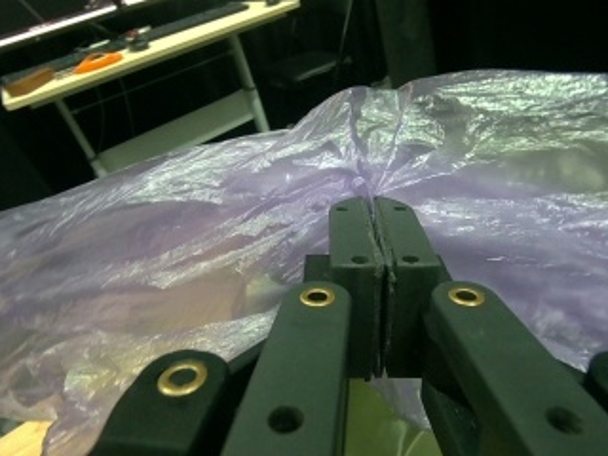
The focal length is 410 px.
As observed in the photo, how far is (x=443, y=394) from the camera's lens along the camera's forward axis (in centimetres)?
7.4

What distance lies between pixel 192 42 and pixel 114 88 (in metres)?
0.589

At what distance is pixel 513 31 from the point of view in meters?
1.096

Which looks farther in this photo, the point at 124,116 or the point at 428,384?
the point at 124,116

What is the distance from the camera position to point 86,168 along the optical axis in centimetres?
173.6

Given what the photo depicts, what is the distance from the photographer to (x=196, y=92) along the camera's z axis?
6.534 feet

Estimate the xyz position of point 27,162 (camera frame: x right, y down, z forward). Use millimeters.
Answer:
(-878, -209, 1380)

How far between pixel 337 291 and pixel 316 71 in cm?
190.2

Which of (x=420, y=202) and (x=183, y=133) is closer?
(x=420, y=202)

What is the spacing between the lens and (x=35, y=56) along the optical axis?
1.459m

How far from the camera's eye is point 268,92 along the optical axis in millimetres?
2075

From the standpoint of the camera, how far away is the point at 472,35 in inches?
47.39

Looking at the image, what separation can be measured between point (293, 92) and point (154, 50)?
2.778ft

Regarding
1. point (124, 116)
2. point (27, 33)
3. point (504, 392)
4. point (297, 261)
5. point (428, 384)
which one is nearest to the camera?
point (504, 392)

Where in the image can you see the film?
(550,171)

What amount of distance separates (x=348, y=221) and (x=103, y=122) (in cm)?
198.2

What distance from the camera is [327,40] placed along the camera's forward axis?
203.1 cm

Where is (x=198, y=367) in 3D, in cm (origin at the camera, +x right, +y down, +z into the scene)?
(-1.5, 2.1, 6.2)
